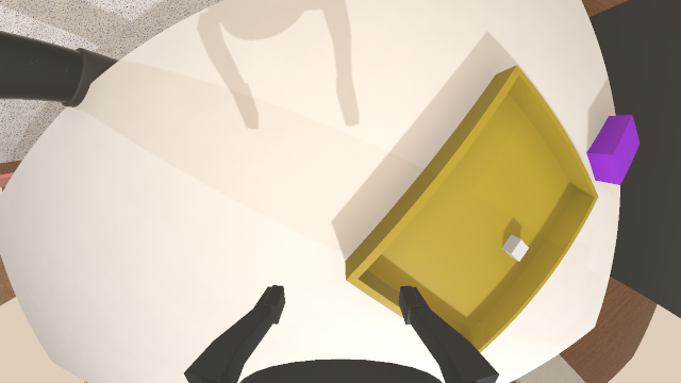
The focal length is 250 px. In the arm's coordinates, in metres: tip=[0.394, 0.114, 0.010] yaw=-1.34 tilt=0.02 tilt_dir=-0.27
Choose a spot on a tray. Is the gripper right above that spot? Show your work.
Tray: pixel (481, 214)
Going straight down, the gripper lands at: (341, 241)
Gap right in the image ≈ 0.144 m
Gap up in the image ≈ 0.026 m
Image right, in the arm's axes = (cos(yaw), sin(yaw)) = (cos(-1.34), sin(-1.34)) = (0.229, -0.973)
Image up, in the arm's axes = (-sin(yaw), cos(yaw)) = (0.973, 0.229)
Move = gap right · image right + gap up · image up = 0.144 · (0.229, -0.973) + 0.026 · (0.973, 0.229) = (0.058, -0.134) m
New position = tip + move = (0.394, 0.114) + (0.058, -0.134) = (0.452, -0.020) m
Distance to move = √(0.058² + (-0.134)²) = 0.146 m
Lined up (within 0.02 m)? 0.146 ≥ 0.02, so no
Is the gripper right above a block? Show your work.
Block: pixel (515, 247)
Going straight down, the gripper lands at: (341, 241)
Gap right in the image ≈ 0.184 m
Gap up in the image ≈ -0.007 m
Image right, in the arm's axes = (cos(yaw), sin(yaw)) = (cos(-1.34), sin(-1.34)) = (0.229, -0.973)
Image up, in the arm's axes = (-sin(yaw), cos(yaw)) = (0.973, 0.229)
Move = gap right · image right + gap up · image up = 0.184 · (0.229, -0.973) + (-0.007) · (0.973, 0.229) = (0.035, -0.181) m
New position = tip + move = (0.394, 0.114) + (0.035, -0.181) = (0.429, -0.067) m
Distance to move = √(0.035² + (-0.181)²) = 0.184 m
Lined up (within 0.02 m)? 0.184 ≥ 0.02, so no
